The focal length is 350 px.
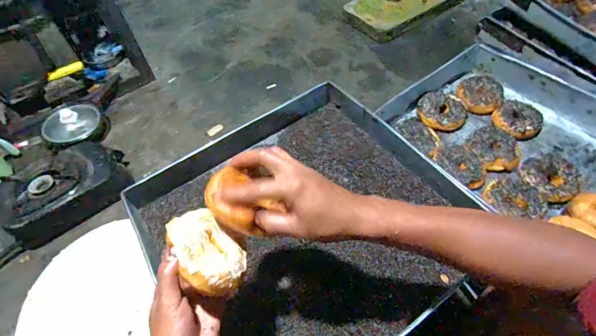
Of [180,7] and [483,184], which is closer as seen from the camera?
[483,184]

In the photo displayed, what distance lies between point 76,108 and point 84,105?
0.109 ft

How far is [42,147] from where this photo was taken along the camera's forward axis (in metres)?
1.374

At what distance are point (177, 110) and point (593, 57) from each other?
53.56 inches

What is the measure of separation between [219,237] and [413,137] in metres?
0.466

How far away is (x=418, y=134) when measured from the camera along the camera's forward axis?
70.8 cm

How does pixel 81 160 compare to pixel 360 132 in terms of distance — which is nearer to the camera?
pixel 360 132

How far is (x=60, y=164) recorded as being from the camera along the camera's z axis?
1140 millimetres

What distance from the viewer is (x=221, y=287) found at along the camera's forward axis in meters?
0.353

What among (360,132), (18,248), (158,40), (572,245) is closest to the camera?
(572,245)

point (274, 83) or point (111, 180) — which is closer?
point (111, 180)

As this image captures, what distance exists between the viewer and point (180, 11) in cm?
214.8

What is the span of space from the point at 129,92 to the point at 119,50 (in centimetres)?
24.3

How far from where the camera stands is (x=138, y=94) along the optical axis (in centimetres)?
155.7

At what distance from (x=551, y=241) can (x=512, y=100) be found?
51.5cm

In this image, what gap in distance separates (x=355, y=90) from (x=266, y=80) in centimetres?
36.4

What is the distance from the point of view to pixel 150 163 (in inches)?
48.85

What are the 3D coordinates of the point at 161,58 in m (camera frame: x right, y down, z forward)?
(-0.675, -0.542, 1.758)

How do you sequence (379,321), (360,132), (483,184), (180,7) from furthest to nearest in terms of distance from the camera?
(180,7) → (360,132) → (483,184) → (379,321)

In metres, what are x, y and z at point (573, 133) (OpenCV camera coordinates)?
(0.554, -0.069, 0.708)

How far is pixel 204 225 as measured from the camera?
0.389m

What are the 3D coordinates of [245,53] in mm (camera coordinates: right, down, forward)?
(-247, -539, 1663)

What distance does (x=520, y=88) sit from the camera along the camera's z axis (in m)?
0.771
